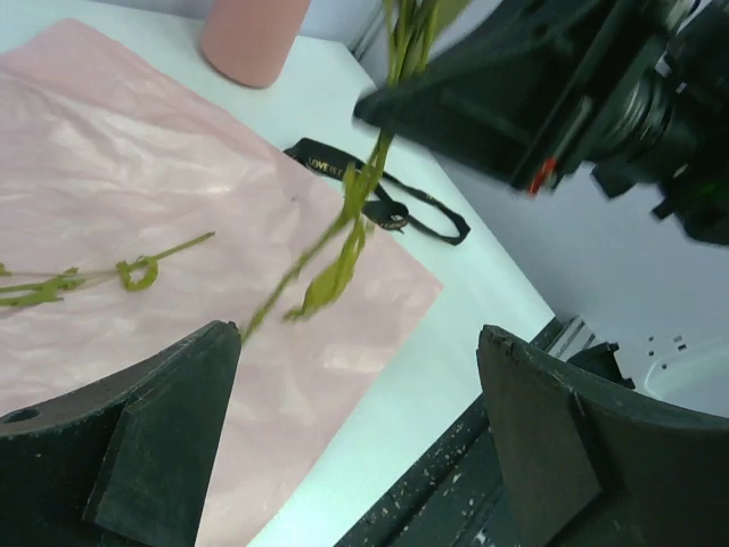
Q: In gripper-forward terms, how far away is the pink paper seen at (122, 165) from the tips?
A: 296 mm
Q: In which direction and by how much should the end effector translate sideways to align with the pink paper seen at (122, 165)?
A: 242 mm left
